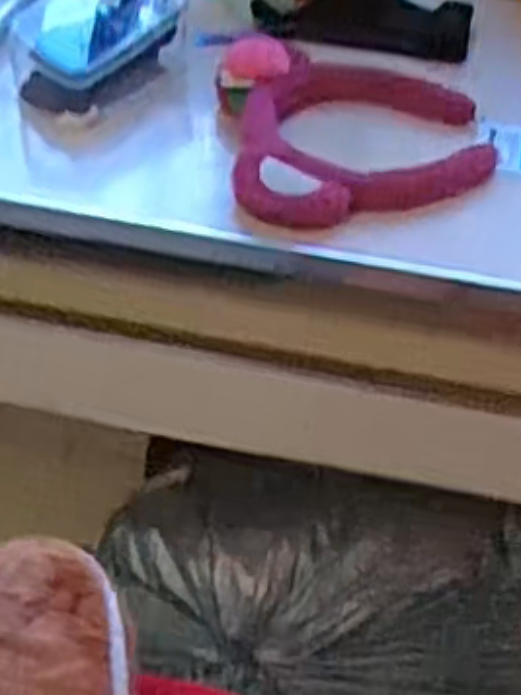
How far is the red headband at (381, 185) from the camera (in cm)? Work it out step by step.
Edges: (234, 155), (497, 153)
Real size ≈ 16.3 cm
Apparent size = √((497 − 234)² + (155 − 153)²) = 263 px
Focal length ≈ 1100 px
Distance from the camera = focal length × real size ÷ apparent size = 1100 × 16.3 ÷ 263 = 68.2 cm
